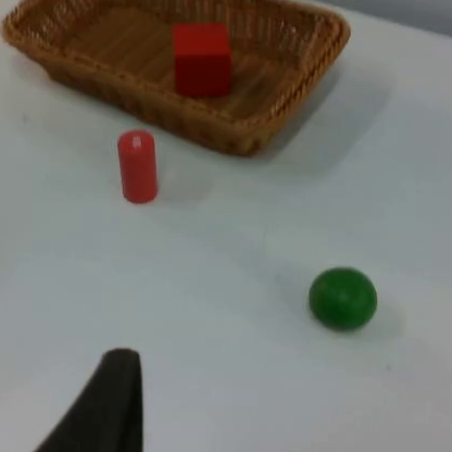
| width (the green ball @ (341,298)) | 44 mm |
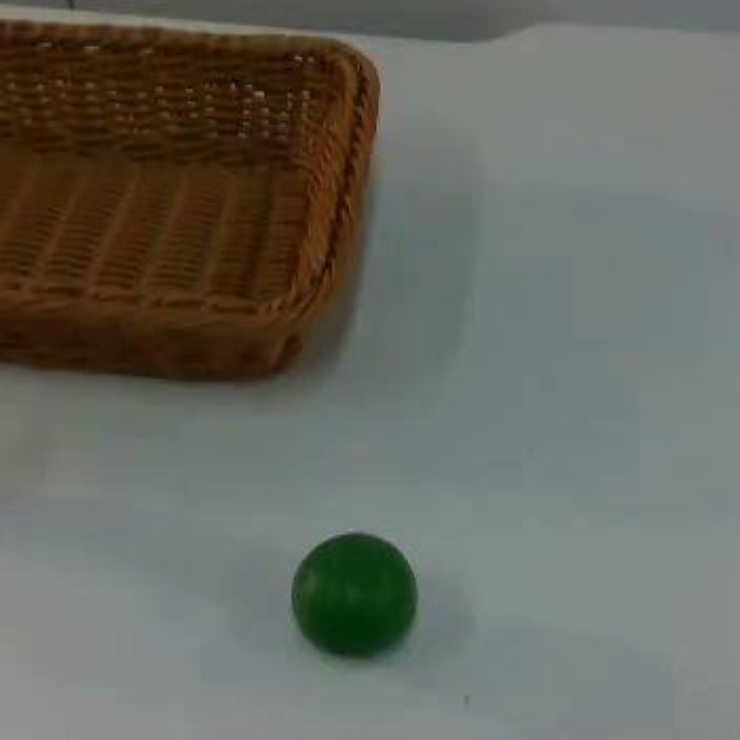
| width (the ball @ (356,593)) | 43 mm |
